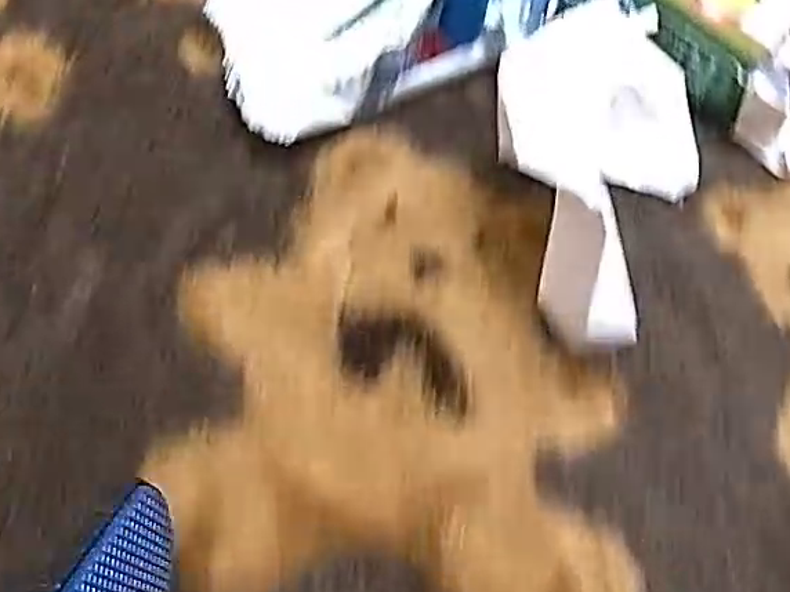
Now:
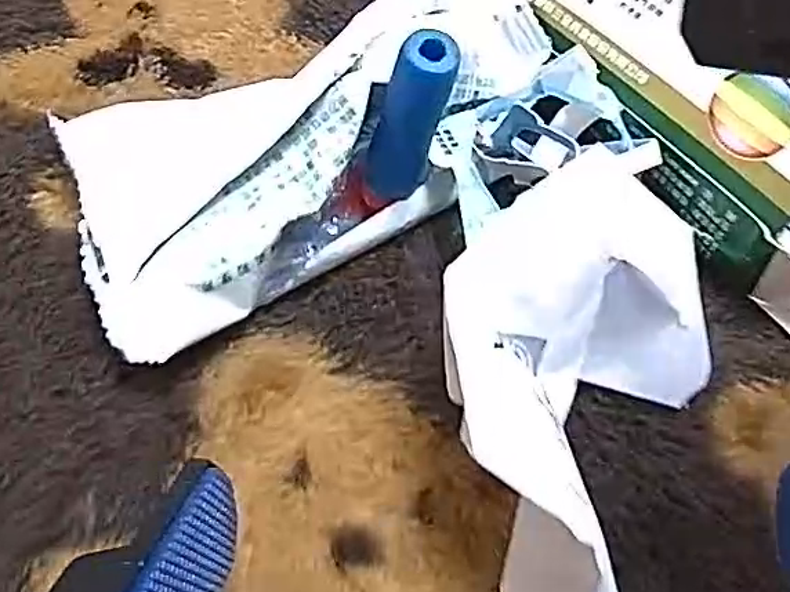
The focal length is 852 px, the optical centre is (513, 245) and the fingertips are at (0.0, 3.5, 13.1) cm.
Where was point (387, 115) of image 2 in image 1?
out of view
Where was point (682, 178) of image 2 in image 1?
[677, 39]
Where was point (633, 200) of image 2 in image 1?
[638, 49]
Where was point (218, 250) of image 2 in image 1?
[332, 68]
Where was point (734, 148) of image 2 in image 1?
[713, 19]
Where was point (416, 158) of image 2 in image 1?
[477, 15]
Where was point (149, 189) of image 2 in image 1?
[279, 32]
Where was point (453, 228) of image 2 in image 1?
[499, 64]
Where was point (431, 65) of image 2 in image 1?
out of view
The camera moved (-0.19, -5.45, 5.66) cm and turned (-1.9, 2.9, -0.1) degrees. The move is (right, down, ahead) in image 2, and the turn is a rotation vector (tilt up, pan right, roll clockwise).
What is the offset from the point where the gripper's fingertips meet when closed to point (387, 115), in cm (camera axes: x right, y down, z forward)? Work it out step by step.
Same point in image 1: out of view, so can't triangulate
Depth by eye ≈ 15.9 cm
Right of the camera = (x − centre x) × depth ÷ focal length = (387 − 513) × 15.9 ÷ 852 = -2.4 cm
Down from the camera = (y − centre y) × depth ÷ focal length = (115 − 245) × 15.9 ÷ 852 = -2.4 cm
Offset = (right, down, depth) − fingertips = (-2.4, -2.4, 15.9) − (0.0, 3.5, 13.1) = (-2.4, -5.9, 2.8) cm
Between the fingers? no
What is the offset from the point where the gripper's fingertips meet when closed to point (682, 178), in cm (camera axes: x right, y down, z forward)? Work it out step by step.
Same point in image 1: (677, 39)
Lens distortion: small
With the camera's turn undone = (677, 39) rotated by (1.9, -2.9, 0.1) degrees = (634, 11)
Parallax in y = 11 − 178 = -167 px
Pixels from centre = 11 − 245 = -234 px
Depth = (focal length × move down − pixels from centre × move ahead) ÷ parallax = (852 × (-5.45) − (-234) × 5.66) ÷ (-167) = (-4643.4 − (-1324.44)) ÷ (-167) = -3318.96 ÷ (-167) = 19.9 cm
Right of the camera = (x − centre x) × depth ÷ focal length = (682 − 513) × 19.9 ÷ 852 = 3.9 cm
Down from the camera = (y − centre y) × depth ÷ focal length = (178 − 245) × 19.9 ÷ 852 = -1.6 cm
Offset = (right, down, depth) − fingertips = (3.9, -1.6, 19.9) − (0.0, 3.5, 13.1) = (3.9, -5.1, 6.8) cm
Between the fingers? no
